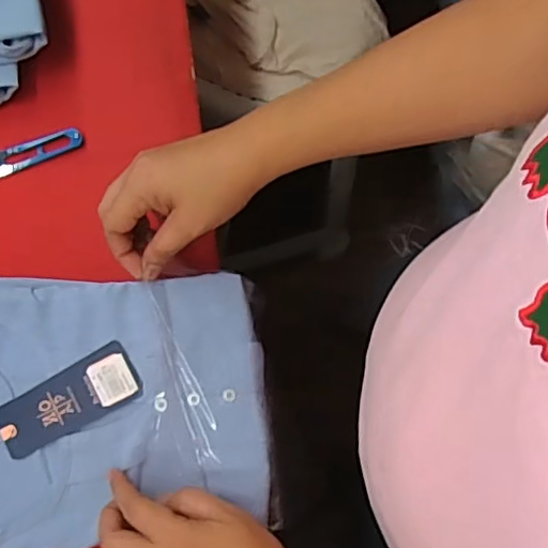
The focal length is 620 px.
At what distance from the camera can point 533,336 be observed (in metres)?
0.25

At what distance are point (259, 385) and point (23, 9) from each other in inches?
15.02

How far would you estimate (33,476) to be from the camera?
0.48 meters

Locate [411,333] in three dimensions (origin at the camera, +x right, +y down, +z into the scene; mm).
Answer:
(74, 34, 353)

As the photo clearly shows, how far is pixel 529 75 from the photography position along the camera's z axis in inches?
15.61

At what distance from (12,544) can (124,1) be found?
51.7 cm

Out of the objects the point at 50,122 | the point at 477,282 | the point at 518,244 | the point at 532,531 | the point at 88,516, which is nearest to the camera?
the point at 532,531

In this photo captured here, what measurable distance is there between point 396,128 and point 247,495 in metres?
0.29

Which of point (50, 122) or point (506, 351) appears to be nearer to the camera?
point (506, 351)

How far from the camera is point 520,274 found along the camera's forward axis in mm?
256

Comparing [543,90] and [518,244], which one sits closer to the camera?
[518,244]

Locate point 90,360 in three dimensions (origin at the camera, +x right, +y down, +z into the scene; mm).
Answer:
(-149, 70, 489)

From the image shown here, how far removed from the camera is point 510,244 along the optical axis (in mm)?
265

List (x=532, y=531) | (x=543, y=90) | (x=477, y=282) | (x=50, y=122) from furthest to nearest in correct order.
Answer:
(x=50, y=122)
(x=543, y=90)
(x=477, y=282)
(x=532, y=531)

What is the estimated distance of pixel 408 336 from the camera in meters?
0.36

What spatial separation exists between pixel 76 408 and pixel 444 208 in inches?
46.14

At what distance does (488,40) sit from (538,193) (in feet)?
0.59

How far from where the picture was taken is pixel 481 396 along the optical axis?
0.912 feet

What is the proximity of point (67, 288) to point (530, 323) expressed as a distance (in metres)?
0.36

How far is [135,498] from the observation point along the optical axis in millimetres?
453

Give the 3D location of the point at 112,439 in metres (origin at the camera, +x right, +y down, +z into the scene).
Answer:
(-0.131, 0.134, 0.487)

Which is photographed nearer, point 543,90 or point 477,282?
point 477,282

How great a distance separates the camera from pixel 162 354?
1.609 ft
